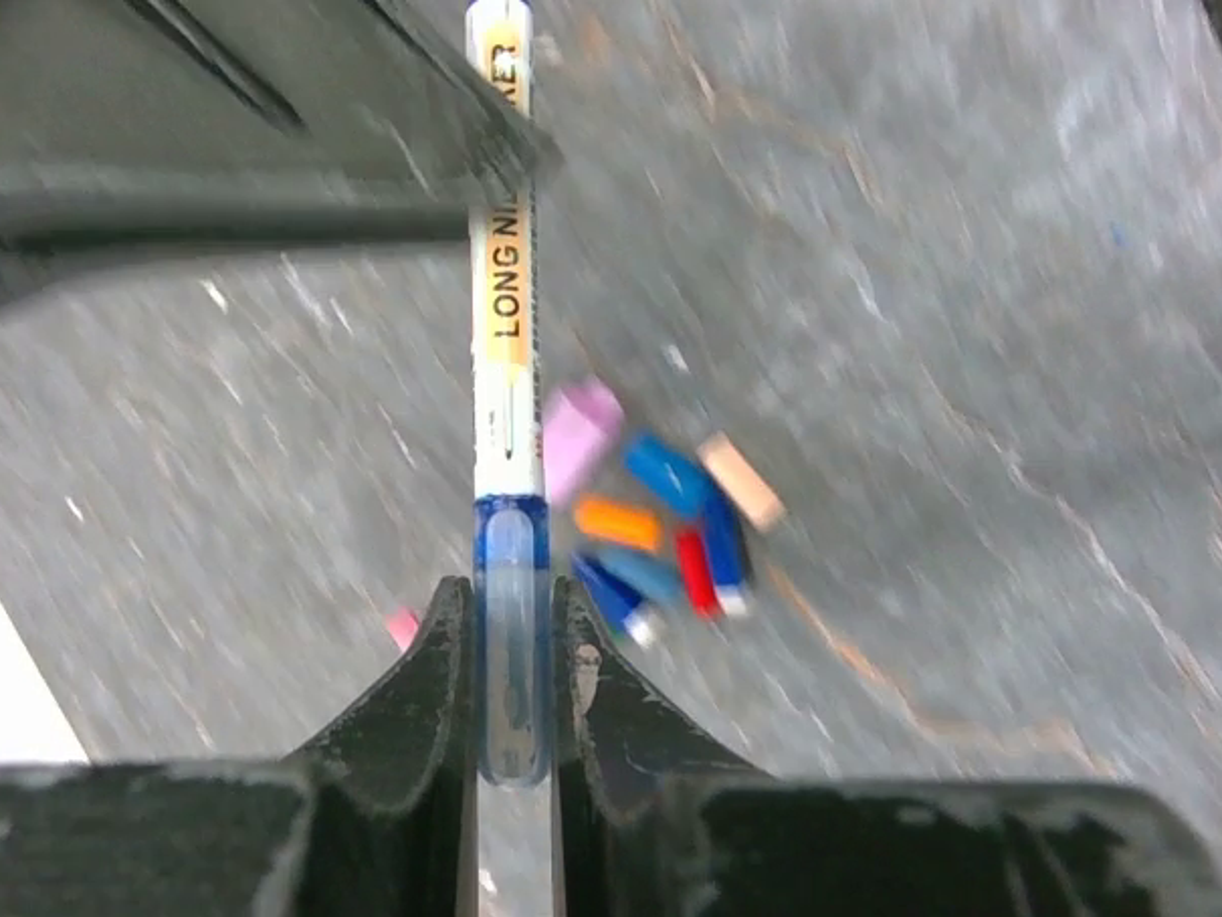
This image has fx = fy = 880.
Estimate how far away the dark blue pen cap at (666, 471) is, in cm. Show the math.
Physical size ≈ 3.3 cm
Edges: (633, 441), (703, 504)
Size in pixels = √((703 - 633)² + (504 - 441)²) = 94 px
Depth = focal length × physical size / size in pixels = 880 × 3.3 / 94 = 30.9 cm
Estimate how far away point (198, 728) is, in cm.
52.9
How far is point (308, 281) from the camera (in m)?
0.373
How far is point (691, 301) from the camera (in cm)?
29.1
